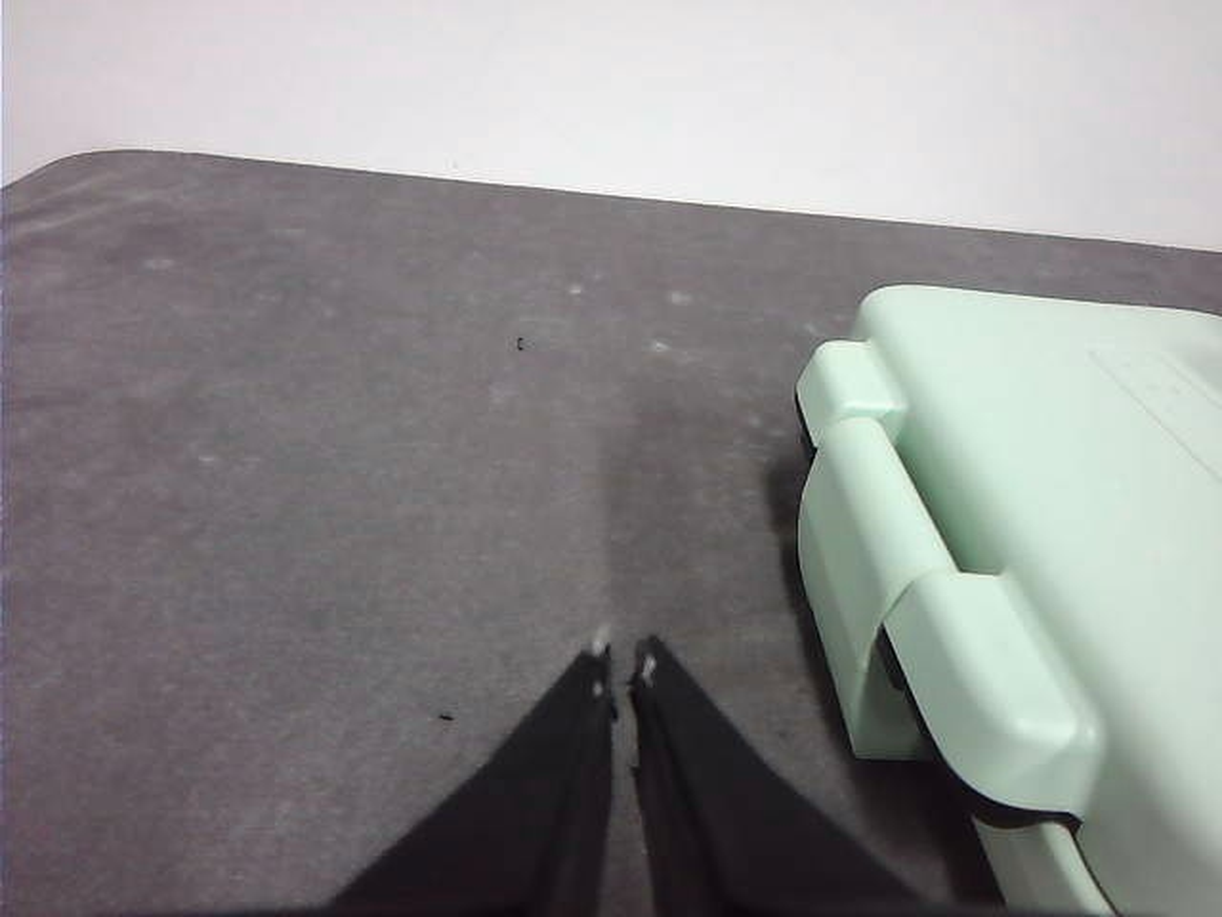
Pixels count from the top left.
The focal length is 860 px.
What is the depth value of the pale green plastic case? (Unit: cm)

22.3

